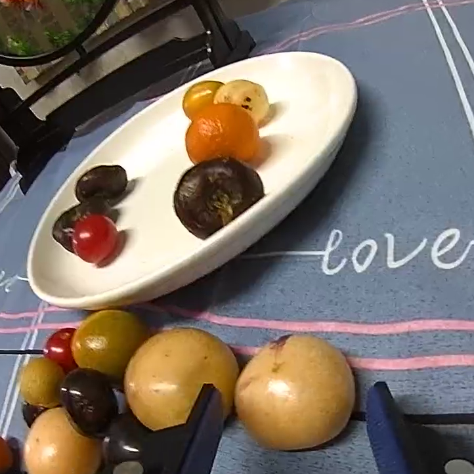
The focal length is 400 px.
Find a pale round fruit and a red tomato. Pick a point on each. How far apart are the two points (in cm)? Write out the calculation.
Pale round fruit: at (295, 394), depth ≈ 12.2 cm
Red tomato: at (94, 240), depth ≈ 23.1 cm
Gap across the image ≈ 14.2 cm
Depth gap = 23.1 − 12.2 = 10.9 cm
Total distance = √(gap across the image² + depth gap²) = √(14.2² + 10.9²) = 17.9 cm
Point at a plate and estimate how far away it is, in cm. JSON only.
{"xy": [309, 89], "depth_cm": 25.9}
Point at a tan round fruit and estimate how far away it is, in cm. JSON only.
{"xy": [62, 459], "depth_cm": 14.7}
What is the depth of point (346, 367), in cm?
13.1
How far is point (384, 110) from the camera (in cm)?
22.5
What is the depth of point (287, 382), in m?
0.12
